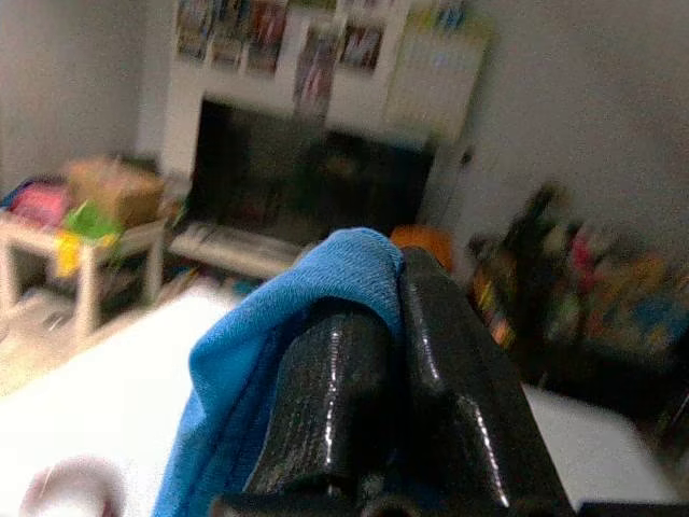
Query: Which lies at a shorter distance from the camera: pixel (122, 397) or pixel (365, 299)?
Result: pixel (365, 299)
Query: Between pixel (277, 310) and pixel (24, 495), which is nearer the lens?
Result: pixel (277, 310)
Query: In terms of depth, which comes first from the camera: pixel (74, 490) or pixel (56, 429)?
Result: pixel (74, 490)
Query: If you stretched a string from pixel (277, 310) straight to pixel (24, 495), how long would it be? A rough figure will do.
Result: roughly 449 millimeters
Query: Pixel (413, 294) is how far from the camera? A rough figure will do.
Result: roughly 75 millimeters
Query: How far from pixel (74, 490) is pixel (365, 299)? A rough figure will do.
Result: roughly 454 millimeters
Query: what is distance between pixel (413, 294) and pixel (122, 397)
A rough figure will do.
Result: roughly 548 millimeters
